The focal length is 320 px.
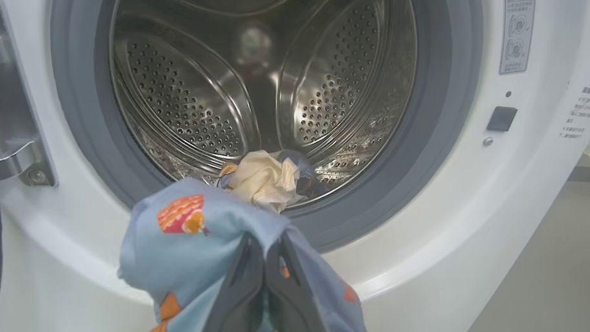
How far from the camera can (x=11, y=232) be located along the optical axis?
0.25 meters

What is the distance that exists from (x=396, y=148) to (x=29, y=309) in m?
0.42

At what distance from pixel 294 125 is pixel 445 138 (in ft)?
1.23

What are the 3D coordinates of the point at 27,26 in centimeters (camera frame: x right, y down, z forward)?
(-17.6, -9.2, 19.5)

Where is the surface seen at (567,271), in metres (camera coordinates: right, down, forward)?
(0.695, 0.269, 0.825)

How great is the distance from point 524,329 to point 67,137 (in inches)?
33.32

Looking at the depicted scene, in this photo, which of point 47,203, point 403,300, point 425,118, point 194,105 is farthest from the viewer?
point 194,105

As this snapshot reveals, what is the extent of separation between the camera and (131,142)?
30.9 centimetres

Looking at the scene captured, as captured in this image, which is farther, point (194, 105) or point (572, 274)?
point (572, 274)

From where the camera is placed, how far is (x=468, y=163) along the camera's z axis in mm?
321

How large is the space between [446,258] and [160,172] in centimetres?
33.1

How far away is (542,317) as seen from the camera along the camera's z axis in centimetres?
68.3

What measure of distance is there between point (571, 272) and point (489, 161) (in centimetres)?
76.4

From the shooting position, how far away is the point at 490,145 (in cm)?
31.4

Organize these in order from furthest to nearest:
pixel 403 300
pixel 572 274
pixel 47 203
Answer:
pixel 572 274 > pixel 403 300 > pixel 47 203

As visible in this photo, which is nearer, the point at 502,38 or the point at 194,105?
the point at 502,38

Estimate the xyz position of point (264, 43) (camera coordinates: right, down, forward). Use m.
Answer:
(-0.054, -0.211, 0.553)

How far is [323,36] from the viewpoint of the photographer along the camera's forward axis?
0.58m

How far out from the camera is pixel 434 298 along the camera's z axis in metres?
0.39

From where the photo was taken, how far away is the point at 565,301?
28.80 inches

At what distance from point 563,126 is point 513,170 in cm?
5.4

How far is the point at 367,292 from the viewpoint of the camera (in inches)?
14.47

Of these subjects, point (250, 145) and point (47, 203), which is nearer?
point (47, 203)
